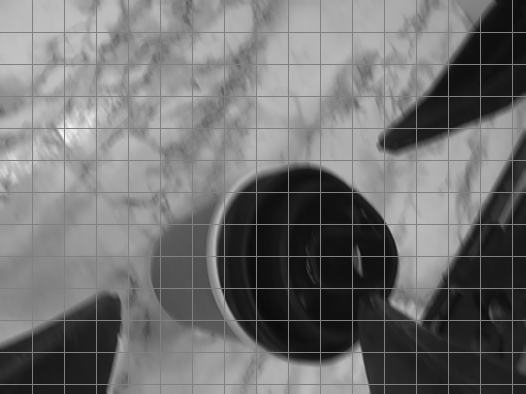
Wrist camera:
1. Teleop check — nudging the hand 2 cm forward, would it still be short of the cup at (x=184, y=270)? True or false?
true
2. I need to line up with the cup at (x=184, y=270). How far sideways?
Close to 3 cm left.
